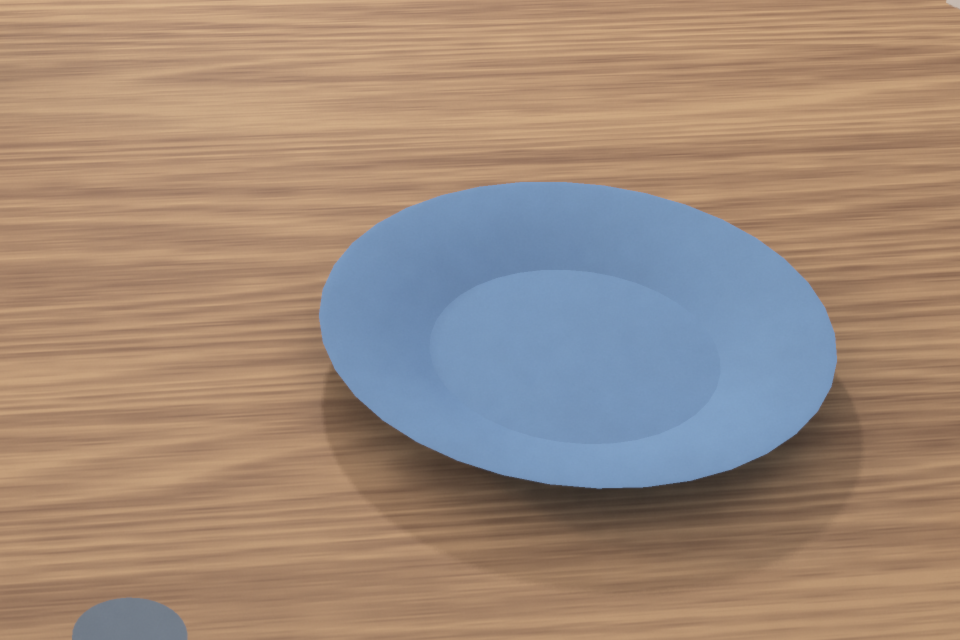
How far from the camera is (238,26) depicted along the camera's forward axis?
1.275 m

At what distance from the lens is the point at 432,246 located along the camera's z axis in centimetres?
113.6

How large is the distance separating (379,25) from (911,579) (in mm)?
378

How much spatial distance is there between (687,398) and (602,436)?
0.039 m

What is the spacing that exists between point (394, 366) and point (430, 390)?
1.5 cm

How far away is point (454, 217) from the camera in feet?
3.769

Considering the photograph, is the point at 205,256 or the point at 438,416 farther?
the point at 205,256

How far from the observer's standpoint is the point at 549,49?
1279 mm

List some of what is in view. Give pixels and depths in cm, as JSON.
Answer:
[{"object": "plate", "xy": [578, 334], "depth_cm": 111.3}]

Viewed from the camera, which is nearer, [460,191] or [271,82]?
[460,191]

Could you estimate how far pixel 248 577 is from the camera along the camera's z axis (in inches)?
39.33

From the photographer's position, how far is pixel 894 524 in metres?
1.045

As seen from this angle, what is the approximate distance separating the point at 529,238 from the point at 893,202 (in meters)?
0.152

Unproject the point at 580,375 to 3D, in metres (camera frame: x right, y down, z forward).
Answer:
(0.035, 0.019, 1.093)

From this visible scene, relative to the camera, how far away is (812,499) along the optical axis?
1053 millimetres

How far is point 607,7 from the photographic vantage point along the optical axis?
131.0cm

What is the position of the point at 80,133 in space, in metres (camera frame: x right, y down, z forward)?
(-0.153, -0.071, 1.201)
